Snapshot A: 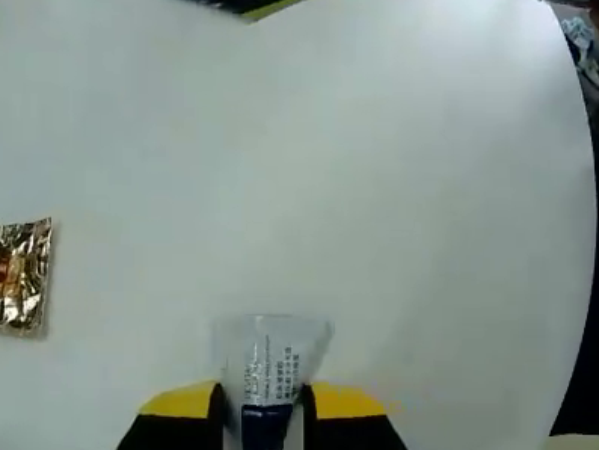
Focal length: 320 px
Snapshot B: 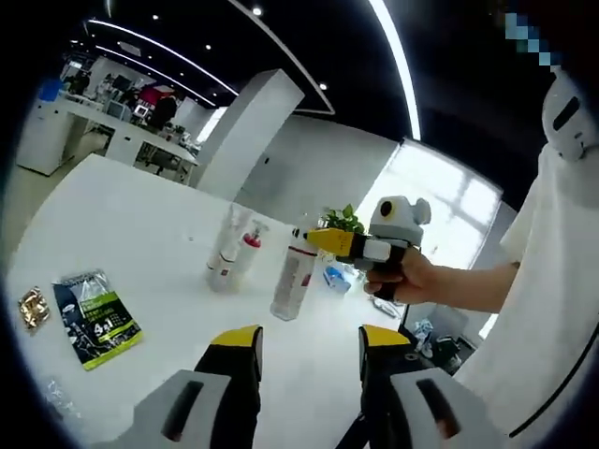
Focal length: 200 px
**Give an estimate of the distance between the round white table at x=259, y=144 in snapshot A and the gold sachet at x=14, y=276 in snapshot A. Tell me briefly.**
~6.2 in

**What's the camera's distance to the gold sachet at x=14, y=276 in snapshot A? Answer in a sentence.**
The gold sachet at x=14, y=276 in snapshot A sits about 4.6 in away.

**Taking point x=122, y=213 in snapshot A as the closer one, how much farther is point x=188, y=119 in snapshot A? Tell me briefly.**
Something like 1.2 in.

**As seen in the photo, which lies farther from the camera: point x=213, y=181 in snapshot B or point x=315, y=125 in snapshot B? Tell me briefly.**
Point x=315, y=125 in snapshot B, I'd say.

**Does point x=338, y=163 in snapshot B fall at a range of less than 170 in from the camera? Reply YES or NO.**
YES

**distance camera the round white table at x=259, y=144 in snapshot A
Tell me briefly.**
Somewhere near 6.7 in.

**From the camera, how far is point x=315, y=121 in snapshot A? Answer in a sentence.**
The camera is 7.1 in from point x=315, y=121 in snapshot A.

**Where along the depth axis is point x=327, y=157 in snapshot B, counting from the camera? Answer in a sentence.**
The depth is 117.8 in.

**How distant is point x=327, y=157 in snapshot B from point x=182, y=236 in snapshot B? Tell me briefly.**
Estimated: 114.0 in.

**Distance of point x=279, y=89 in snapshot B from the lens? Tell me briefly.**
Approximately 90.0 in.

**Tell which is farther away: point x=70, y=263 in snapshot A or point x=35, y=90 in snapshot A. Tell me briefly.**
Point x=35, y=90 in snapshot A, by depth.

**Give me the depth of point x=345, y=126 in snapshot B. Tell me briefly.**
About 116.7 in from the camera.

